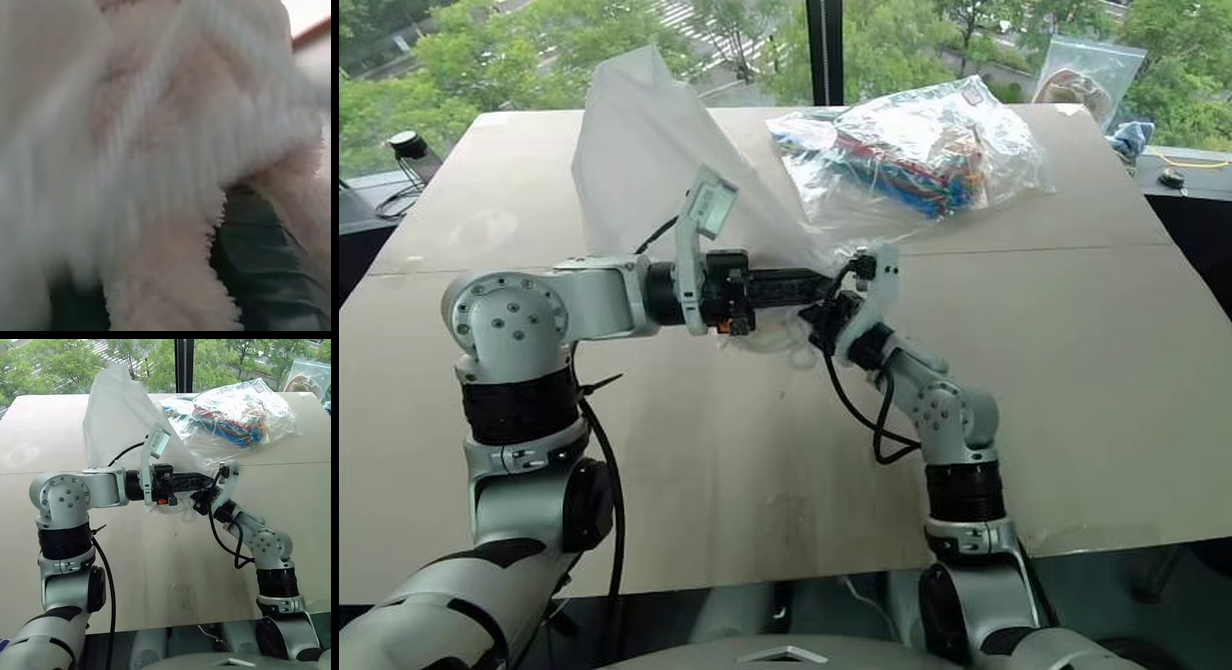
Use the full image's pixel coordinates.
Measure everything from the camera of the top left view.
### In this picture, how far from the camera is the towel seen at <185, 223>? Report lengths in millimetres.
71 millimetres.

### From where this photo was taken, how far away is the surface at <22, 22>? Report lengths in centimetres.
8.4 centimetres.

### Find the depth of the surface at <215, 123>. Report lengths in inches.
3.0 inches.

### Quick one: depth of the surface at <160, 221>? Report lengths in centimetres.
7.0 centimetres.

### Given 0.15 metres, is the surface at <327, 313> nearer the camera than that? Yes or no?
Yes.

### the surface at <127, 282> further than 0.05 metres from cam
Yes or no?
Yes.

